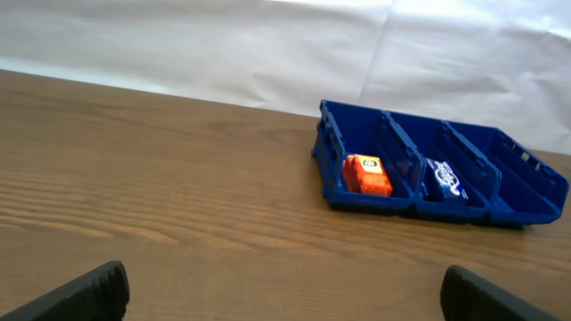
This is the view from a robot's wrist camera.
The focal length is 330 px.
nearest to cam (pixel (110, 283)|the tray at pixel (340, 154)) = Pixel (110, 283)
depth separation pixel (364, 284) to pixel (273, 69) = 0.258 meters
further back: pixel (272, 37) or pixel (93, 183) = Pixel (272, 37)
